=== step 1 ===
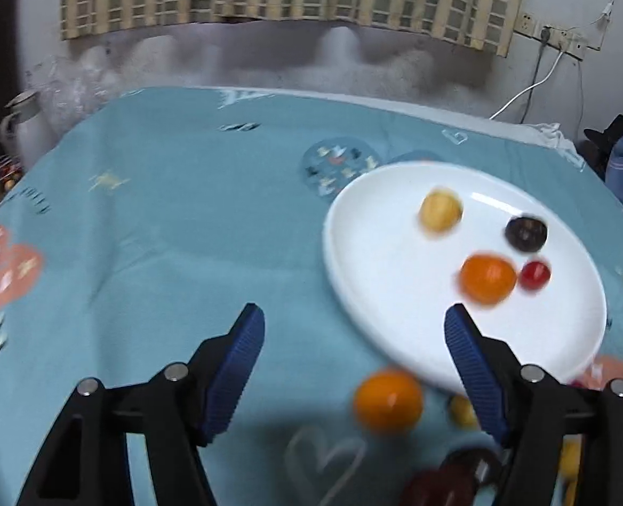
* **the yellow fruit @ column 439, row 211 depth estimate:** 27.1 centimeters.
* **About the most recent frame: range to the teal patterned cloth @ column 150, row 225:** 27.1 centimeters.
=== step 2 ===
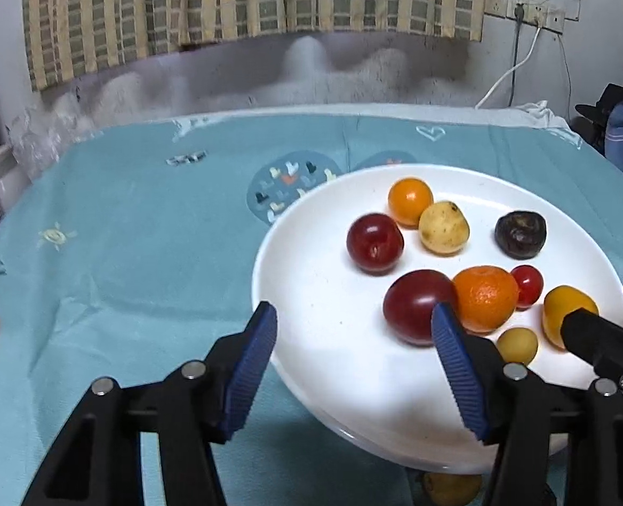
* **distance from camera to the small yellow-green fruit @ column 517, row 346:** 14.5 centimeters.
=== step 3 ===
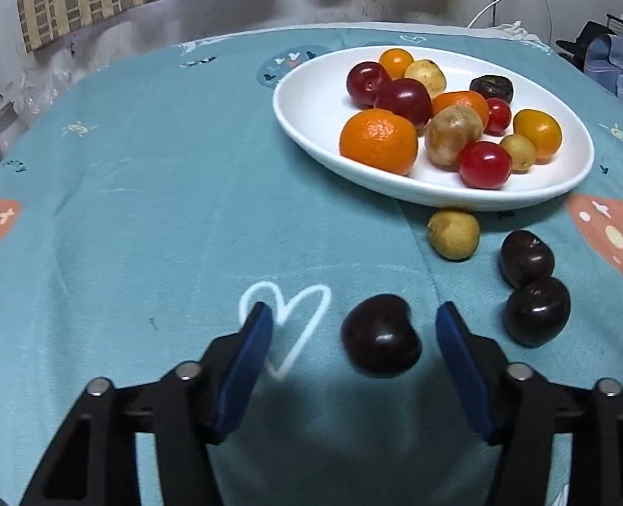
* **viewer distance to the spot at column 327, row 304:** 14.9 centimeters.
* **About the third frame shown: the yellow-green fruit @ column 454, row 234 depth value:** 14.7 centimeters.
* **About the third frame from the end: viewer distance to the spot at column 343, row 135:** 39.6 centimeters.
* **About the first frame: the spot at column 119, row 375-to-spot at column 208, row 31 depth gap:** 63.2 centimeters.
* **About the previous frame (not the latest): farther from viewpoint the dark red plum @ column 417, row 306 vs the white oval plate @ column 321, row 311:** The white oval plate.
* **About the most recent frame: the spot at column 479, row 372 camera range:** 7.5 centimeters.
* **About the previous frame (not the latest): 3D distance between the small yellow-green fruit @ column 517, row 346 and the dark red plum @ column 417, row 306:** 6.1 centimeters.
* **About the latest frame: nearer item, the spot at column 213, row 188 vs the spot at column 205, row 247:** The spot at column 205, row 247.
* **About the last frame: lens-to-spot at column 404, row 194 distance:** 15.9 centimeters.
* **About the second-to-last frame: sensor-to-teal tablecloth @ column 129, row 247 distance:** 26.1 centimeters.
